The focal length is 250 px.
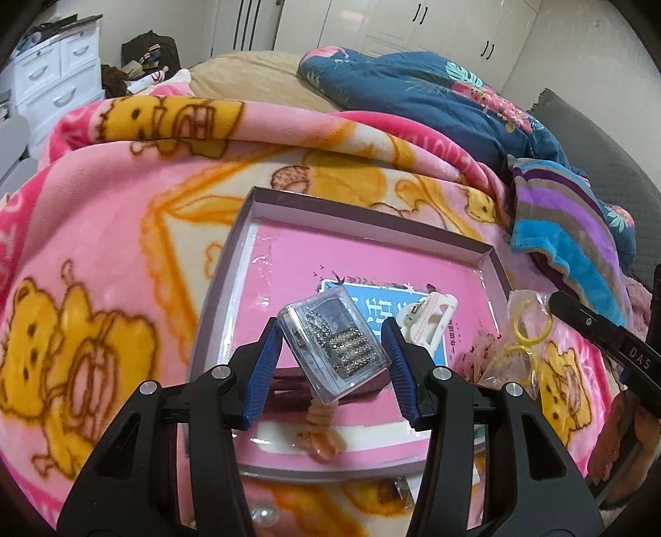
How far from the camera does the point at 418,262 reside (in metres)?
0.28

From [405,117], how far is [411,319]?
428 millimetres

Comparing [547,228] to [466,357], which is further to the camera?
[547,228]

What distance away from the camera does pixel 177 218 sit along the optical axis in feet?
0.74

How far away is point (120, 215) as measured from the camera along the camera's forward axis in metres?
0.20

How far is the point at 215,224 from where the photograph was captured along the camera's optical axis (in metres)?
0.23

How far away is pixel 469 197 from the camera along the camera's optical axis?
39.4cm

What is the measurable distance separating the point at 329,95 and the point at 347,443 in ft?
2.39

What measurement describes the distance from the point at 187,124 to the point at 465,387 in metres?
0.36

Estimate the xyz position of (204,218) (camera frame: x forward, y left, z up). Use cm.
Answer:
(23.5, 12.9, 4.6)

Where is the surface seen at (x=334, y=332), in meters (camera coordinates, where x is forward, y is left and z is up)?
(0.103, -0.002, -0.029)

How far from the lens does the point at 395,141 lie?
1.169 ft

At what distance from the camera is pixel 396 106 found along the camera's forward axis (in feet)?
1.47

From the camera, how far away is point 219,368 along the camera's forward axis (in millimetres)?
79

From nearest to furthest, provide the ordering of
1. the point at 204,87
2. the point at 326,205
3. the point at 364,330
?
the point at 364,330
the point at 326,205
the point at 204,87

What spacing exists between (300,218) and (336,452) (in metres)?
0.21

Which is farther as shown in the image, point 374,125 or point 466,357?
point 374,125

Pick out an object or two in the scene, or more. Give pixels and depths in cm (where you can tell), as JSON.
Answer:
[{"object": "pink-lined box", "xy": [264, 206], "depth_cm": 24.2}, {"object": "pink bear-print blanket", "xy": [103, 248]}, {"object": "striped blanket", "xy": [570, 223]}, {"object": "peach spiral hair tie", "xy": [322, 429]}]
